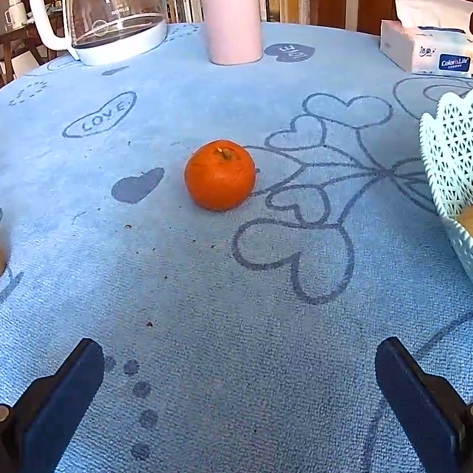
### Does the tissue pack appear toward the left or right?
Right

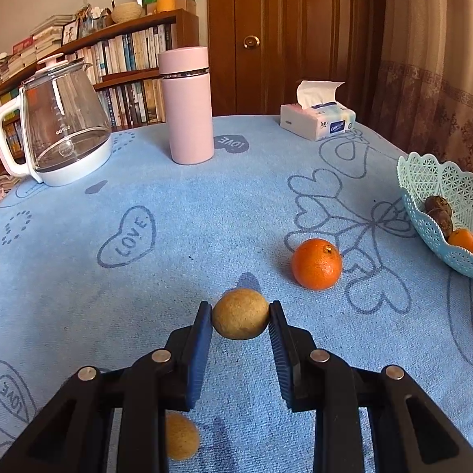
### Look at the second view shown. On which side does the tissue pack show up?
Right

